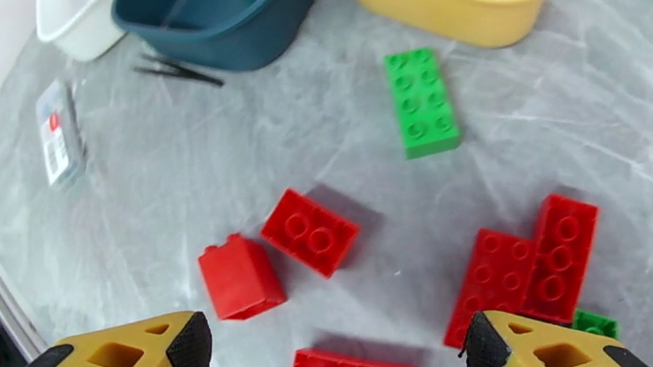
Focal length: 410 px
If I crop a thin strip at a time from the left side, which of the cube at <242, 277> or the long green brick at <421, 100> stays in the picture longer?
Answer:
the long green brick
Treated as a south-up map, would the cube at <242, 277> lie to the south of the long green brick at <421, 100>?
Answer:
no
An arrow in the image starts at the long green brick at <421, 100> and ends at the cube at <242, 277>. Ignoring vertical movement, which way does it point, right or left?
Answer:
left
